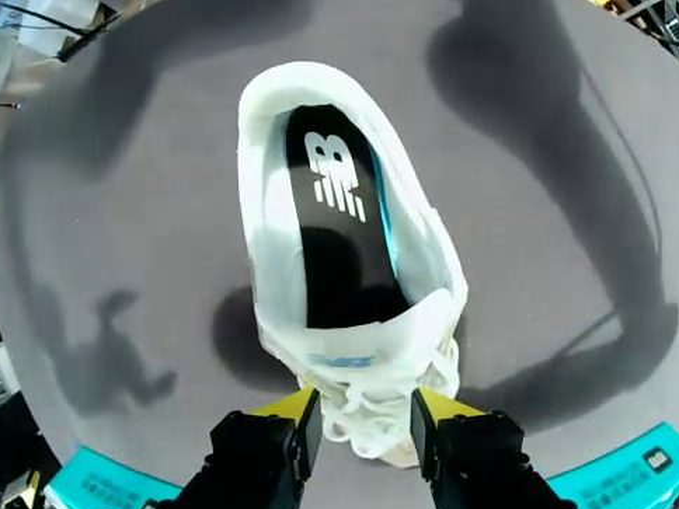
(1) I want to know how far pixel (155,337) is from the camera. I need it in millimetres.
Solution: 255 millimetres
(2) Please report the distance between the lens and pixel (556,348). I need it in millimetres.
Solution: 222 millimetres
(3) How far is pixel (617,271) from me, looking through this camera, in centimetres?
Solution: 20.4 centimetres
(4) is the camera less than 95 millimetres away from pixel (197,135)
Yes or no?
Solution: no
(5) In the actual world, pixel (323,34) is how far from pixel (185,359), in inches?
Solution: 12.7 inches
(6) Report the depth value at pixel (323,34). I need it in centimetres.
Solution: 20.1 centimetres
